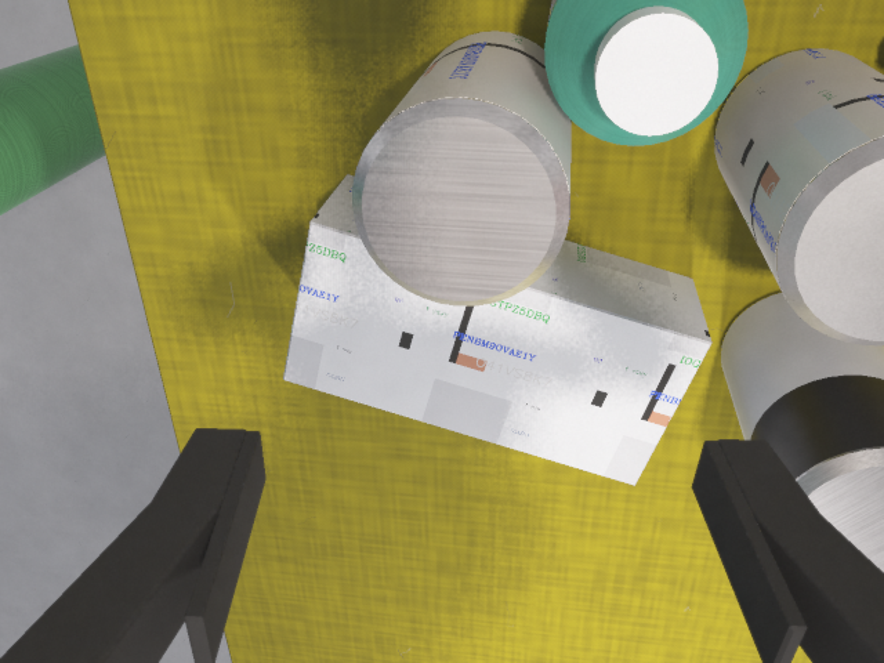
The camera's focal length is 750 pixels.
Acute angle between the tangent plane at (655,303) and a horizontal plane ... 90 degrees
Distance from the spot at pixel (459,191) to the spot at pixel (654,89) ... 6.0 centimeters
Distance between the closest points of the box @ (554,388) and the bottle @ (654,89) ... 7.2 centimeters
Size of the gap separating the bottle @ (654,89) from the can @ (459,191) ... 0.4 centimeters
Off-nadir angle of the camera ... 32 degrees
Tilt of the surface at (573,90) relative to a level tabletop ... 57 degrees
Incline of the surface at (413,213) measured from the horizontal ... 0 degrees
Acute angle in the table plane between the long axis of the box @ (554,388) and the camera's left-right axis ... 14 degrees
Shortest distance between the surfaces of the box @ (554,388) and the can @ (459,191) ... 1.5 centimeters
